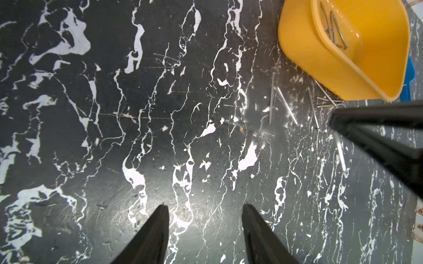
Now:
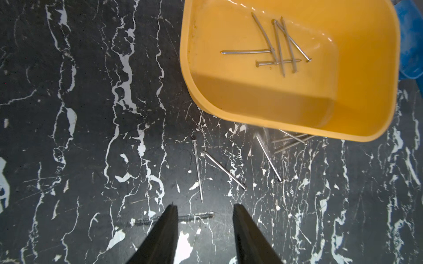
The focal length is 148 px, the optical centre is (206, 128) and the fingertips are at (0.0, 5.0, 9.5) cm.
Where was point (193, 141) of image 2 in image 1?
[271, 75]
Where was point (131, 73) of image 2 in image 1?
[242, 4]
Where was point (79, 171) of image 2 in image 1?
[194, 63]
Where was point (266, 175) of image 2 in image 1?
[309, 121]
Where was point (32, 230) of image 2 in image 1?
[151, 97]
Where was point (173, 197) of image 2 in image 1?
[252, 112]
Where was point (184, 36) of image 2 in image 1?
out of view
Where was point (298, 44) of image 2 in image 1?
[342, 34]
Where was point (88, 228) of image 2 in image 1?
[191, 113]
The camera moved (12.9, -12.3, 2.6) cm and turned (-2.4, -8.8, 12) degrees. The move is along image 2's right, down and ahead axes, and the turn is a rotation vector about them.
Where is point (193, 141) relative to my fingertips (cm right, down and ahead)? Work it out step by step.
Same point in image 1: (271, 75)
Lens distortion: small
With the camera's turn undone = (271, 75) rotated by (2.4, 8.8, -12) degrees = (287, 47)
Disparity in x = 287 − 193 = 94 px
Pixels from centre = 287 − 206 = 81 px
Depth = (focal length × move right − pixels from centre × move ahead) ÷ disparity = (148 × 12.9 − 81 × 2.6) ÷ 94 = (1909.2 − 210.6) ÷ 94 = 1698.6 ÷ 94 = 18.1 cm
Right of the camera = (x − centre x) × depth ÷ focal length = (193 − 206) × 18.1 ÷ 148 = -1.6 cm
Down from the camera = (y − centre y) × depth ÷ focal length = (141 − 128) × 18.1 ÷ 148 = 1.6 cm
Offset = (right, down, depth) − fingertips = (-1.6, 1.6, 18.1) − (0.0, 5.0, 9.5) = (-1.6, -3.4, 8.6) cm
Between the fingers? no
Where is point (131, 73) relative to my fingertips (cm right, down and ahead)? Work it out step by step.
Same point in image 1: (242, 4)
Lens distortion: small
With the camera's turn undone = (242, 4) rotated by (2.4, 8.8, -12) degrees = (239, -20)
Disparity in x = 239 − 131 = 108 px
Pixels from centre = 239 − 206 = 33 px
Depth = (focal length × move right − pixels from centre × move ahead) ÷ disparity = (148 × 12.9 − 33 × 2.6) ÷ 108 = (1909.2 − 85.8) ÷ 108 = 1823.4 ÷ 108 = 16.9 cm
Right of the camera ≈ -8.6 cm
Down from the camera ≈ -5.9 cm
Offset = (right, down, depth) − fingertips = (-8.6, -5.9, 16.9) − (0.0, 5.0, 9.5) = (-8.6, -10.9, 7.4) cm
Between the fingers? no
